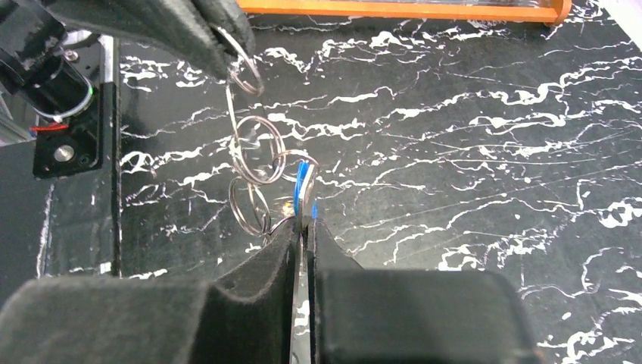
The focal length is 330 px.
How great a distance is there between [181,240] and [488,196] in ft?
1.083

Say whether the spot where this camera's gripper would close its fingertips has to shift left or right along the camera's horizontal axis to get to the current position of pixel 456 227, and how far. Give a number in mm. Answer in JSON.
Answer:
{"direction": "right", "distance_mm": 150}

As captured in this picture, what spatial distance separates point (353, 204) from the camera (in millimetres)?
352

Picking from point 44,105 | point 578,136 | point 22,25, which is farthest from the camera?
point 578,136

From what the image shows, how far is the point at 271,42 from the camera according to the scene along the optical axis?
447mm

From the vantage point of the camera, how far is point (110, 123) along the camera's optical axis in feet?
1.276

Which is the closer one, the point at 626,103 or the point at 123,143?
the point at 123,143

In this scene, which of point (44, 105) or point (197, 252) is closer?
point (197, 252)

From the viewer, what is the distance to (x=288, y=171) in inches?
14.44

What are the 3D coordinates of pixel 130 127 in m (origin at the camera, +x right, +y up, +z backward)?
(-0.228, 0.070, -0.389)

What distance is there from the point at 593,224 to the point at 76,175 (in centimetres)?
56.8

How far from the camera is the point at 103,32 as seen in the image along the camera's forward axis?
0.351 ft

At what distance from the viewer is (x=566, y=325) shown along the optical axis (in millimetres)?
306

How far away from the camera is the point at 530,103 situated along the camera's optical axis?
41.2cm

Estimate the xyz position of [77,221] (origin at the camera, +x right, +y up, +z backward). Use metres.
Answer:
(-0.257, -0.038, -0.342)

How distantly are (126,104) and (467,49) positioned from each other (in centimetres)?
45.1

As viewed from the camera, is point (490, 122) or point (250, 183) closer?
point (250, 183)

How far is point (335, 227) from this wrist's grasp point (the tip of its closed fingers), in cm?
19.6

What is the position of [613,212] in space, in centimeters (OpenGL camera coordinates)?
(31.8, -3.0, -35.3)

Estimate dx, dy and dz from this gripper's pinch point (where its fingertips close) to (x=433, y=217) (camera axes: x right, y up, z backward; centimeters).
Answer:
(12.6, -1.6, -19.8)

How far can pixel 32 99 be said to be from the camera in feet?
1.144

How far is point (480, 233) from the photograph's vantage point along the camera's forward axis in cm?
34.1

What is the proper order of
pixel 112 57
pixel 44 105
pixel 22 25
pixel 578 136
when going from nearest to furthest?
1. pixel 22 25
2. pixel 44 105
3. pixel 578 136
4. pixel 112 57

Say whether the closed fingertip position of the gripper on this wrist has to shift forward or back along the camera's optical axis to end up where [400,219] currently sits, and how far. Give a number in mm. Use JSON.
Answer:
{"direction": "forward", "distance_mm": 197}

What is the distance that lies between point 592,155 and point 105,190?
1.828 feet

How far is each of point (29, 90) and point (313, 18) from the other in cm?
34.8

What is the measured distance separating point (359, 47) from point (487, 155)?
0.218m
